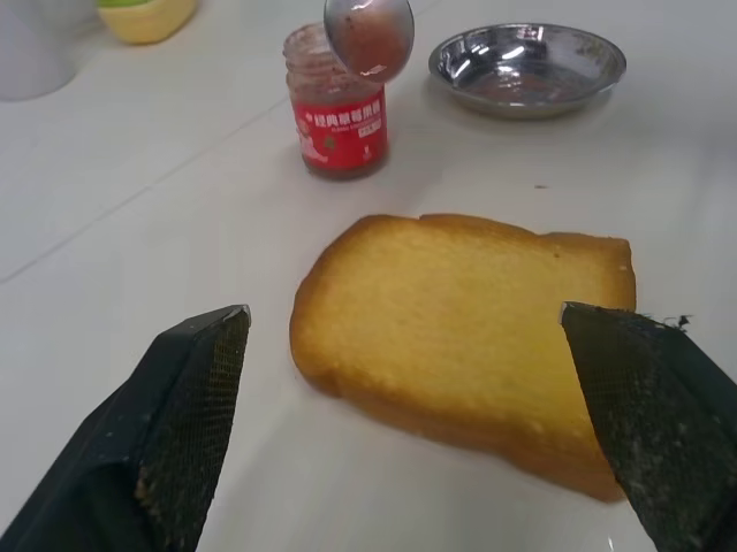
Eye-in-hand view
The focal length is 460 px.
Which of the surface at (522, 230) and the surface at (621, 56) is the camera farther from? Use a full sentence.
Answer:
Of the surface at (522, 230) and the surface at (621, 56), the one sitting further away is the surface at (621, 56).
Please tell me whether the surface at (301, 415) or the surface at (202, 477) is farther from the camera. Use a full sentence.
Answer:
Between the surface at (301, 415) and the surface at (202, 477), the object deeper in the scene is the surface at (301, 415).
Are the camera and the surface at (394, 151) less than 50 centimeters apart? Yes or no?
Answer:
yes
The surface at (621, 56) and the surface at (522, 230): distance? Use a full sentence.
Answer:
The surface at (621, 56) and the surface at (522, 230) sit about 20.7 centimeters from each other.
please estimate depth for the surface at (122, 197)
Use a full sentence.
Answer:
In camera coordinates, the surface at (122, 197) has a depth of 31.6 centimeters.
The surface at (122, 197) to the surface at (394, 151), how far? Reply in plain English.
Answer:
Straight-line distance, the surface at (122, 197) to the surface at (394, 151): 19.3 centimeters.
